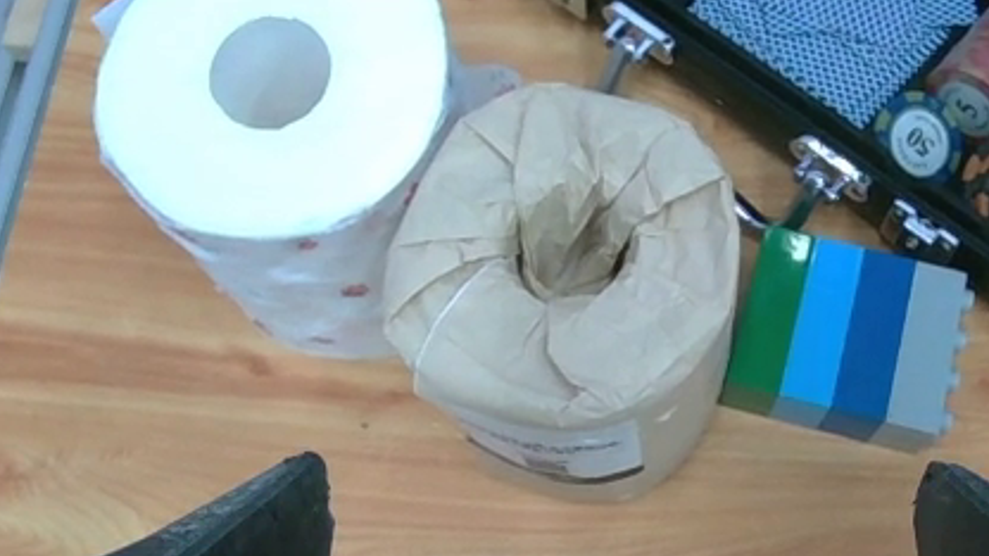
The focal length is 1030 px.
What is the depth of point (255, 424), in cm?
39.3
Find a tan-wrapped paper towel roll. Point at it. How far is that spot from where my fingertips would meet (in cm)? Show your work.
Where the fingertips would meet: pixel (622, 484), depth ≈ 14.9 cm
Tan-wrapped paper towel roll: pixel (552, 378), depth ≈ 27.6 cm
Forward = object depth − fingertip depth = 27.6 − 14.9 = 12.7 cm
Right of the fingertips ≈ -2.0 cm
Down from the fingertips ≈ -1.3 cm
Total distance = √(forward² + right² + down²) = √(12.7² + (-2.0)² + (-1.3)²) = 12.9 cm
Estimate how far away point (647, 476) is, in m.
0.358
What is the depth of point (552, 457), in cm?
31.2
